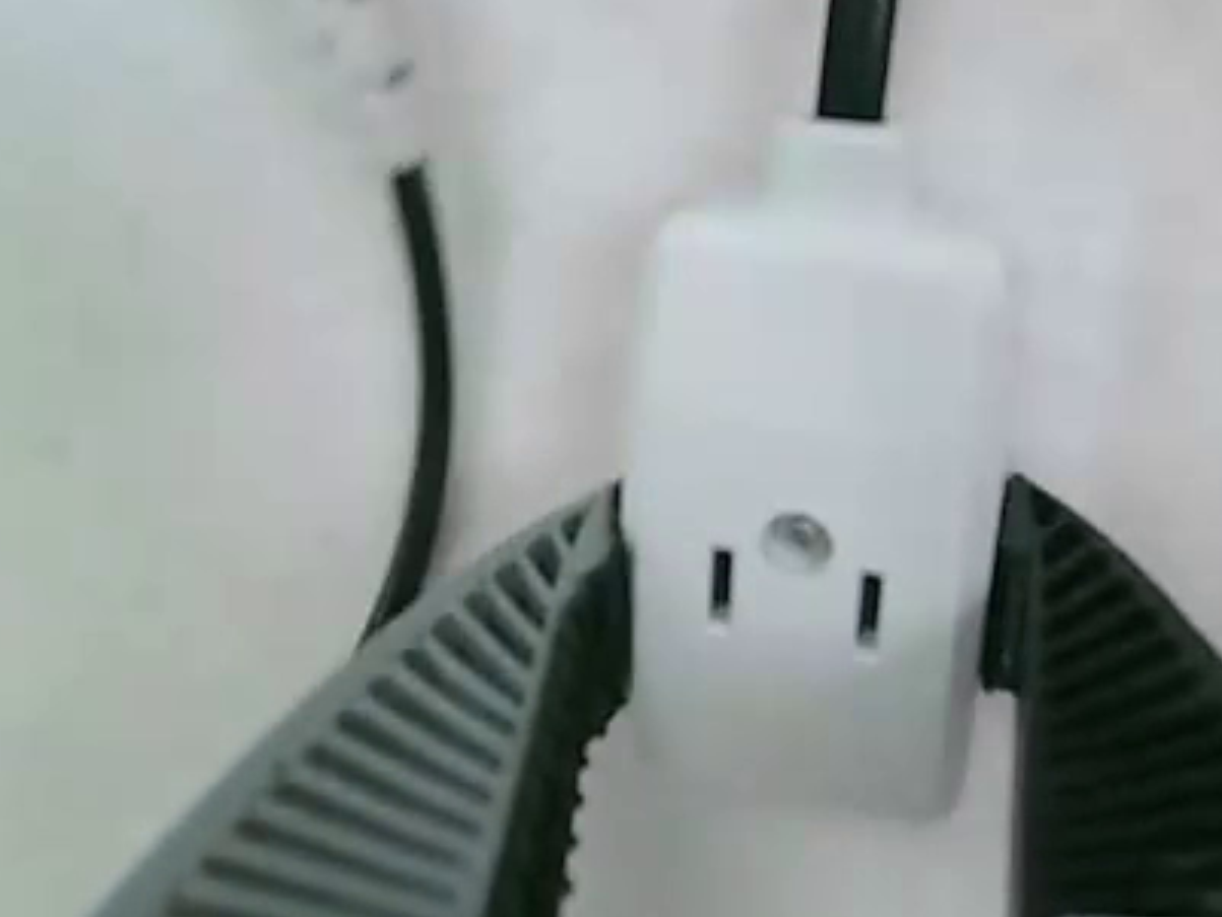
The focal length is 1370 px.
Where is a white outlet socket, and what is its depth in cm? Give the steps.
Position in the image: (806, 406)
Edge pixels: (789, 807), (846, 124)
Apparent size = sqrt((846 - 789)^2 + (807 - 124)^2) = 685 px
Physical size: about 5.3 cm
Depth = focal length * physical size / apparent size = 1370 * 5.3 / 685 = 10.6 cm
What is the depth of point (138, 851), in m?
0.15
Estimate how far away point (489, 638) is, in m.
0.10
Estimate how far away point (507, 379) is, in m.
0.13
